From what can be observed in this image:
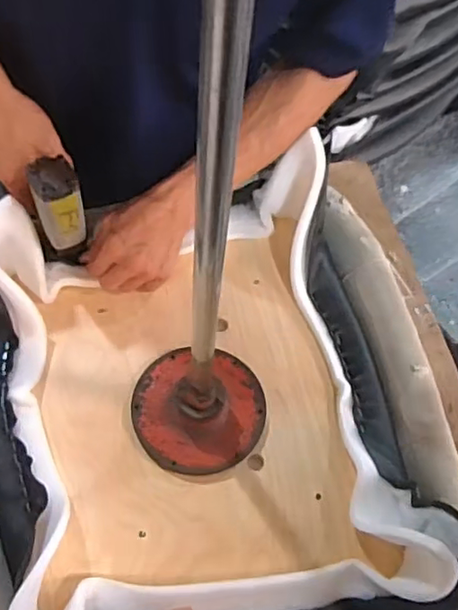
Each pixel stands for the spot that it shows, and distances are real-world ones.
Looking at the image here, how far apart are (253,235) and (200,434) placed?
277mm

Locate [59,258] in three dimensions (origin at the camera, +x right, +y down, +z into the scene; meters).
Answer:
(-0.199, -0.051, 0.687)

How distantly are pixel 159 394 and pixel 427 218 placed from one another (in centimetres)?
79.3

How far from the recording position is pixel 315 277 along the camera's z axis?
2.371ft

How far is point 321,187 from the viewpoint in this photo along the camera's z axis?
2.329 feet

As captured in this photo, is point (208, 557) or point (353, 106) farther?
point (353, 106)

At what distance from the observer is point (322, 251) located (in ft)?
2.456

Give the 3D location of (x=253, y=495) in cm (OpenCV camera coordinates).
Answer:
(2.6, 20.5, 59.9)

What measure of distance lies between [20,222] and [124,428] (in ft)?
0.814

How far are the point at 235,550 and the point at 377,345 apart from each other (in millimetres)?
285

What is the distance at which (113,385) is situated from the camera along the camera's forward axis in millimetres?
647

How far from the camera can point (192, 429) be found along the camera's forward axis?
61.8 cm

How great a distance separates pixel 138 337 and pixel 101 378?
6.4 cm

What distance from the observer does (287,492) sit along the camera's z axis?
1.977 ft

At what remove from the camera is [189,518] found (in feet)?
1.905

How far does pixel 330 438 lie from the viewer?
2.084 feet

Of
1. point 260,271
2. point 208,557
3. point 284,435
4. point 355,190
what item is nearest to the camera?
point 208,557

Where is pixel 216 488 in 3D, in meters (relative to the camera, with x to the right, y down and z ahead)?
(-0.013, 0.196, 0.596)

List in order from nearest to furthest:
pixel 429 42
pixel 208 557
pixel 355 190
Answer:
1. pixel 208 557
2. pixel 355 190
3. pixel 429 42

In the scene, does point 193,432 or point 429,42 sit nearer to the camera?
point 193,432

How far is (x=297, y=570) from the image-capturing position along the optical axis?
1.884ft

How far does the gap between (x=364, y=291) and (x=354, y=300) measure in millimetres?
16

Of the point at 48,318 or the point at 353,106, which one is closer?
the point at 48,318
